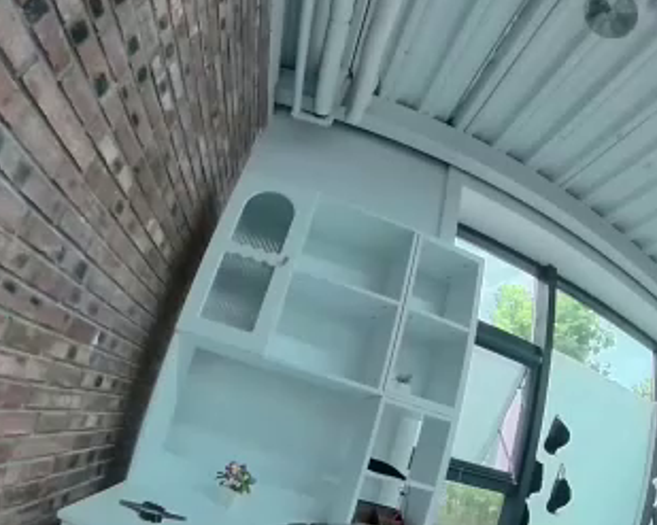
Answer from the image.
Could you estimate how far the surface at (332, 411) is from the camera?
1.191 metres
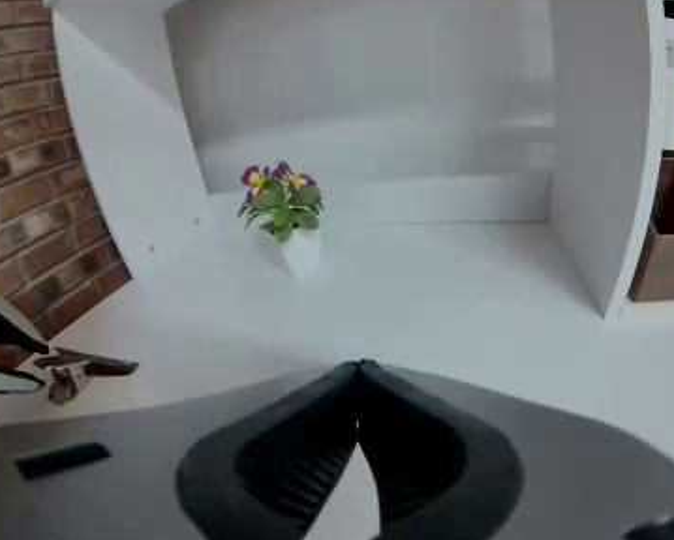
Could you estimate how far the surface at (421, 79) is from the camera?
0.405 metres
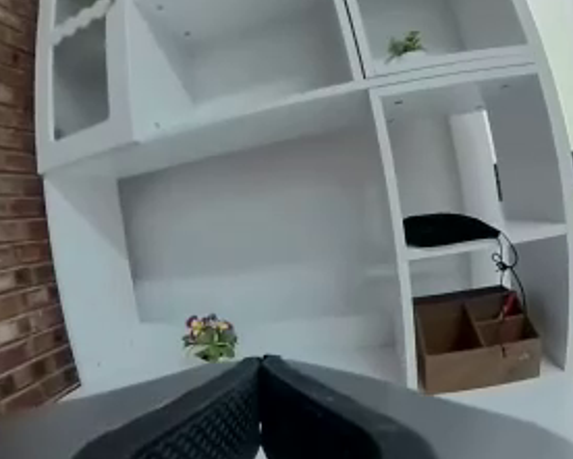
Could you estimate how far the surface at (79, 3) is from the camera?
0.514 metres
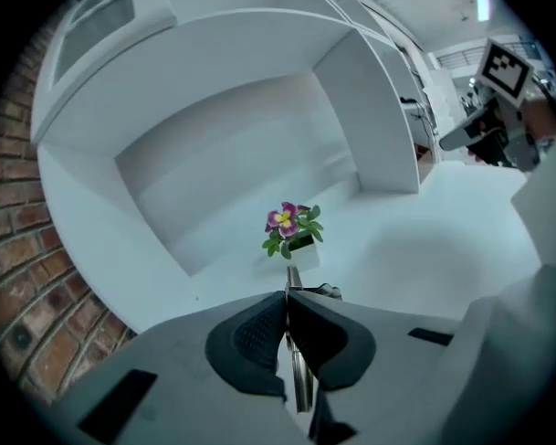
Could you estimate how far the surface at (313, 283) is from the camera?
0.245 metres
